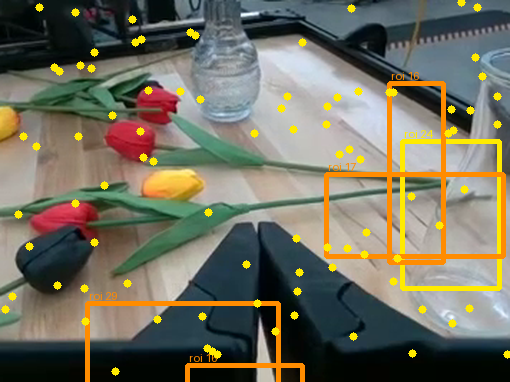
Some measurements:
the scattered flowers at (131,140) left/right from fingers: 8.6 cm to the left
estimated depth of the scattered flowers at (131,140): 42.5 cm
